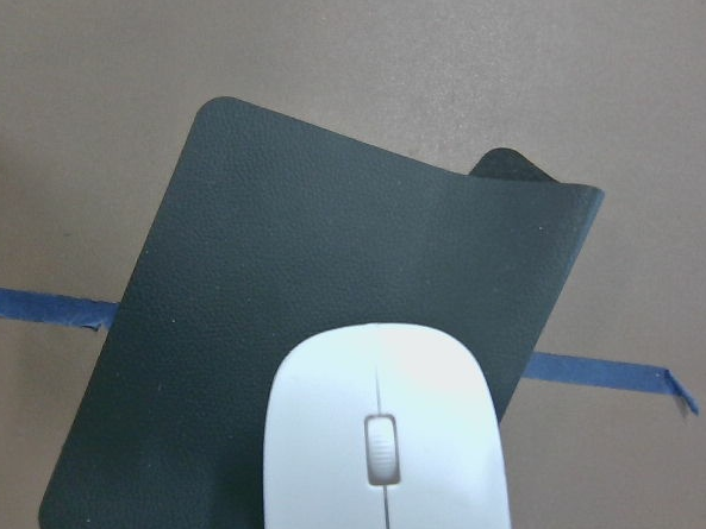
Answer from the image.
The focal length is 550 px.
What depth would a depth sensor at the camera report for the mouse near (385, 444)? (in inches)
roughly 5.7 in
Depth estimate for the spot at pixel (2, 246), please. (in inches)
roughly 7.3 in
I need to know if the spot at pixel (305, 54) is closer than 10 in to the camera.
yes
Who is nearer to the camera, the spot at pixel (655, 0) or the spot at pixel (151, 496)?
the spot at pixel (151, 496)
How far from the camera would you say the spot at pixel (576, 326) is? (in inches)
roughly 7.9 in
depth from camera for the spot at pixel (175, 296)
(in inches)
roughly 7.4 in
